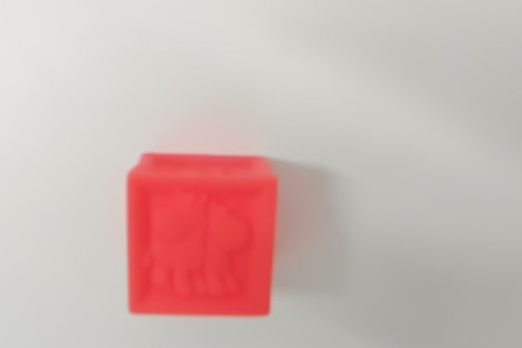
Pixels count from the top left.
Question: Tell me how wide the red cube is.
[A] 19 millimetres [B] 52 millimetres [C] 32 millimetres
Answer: [B]

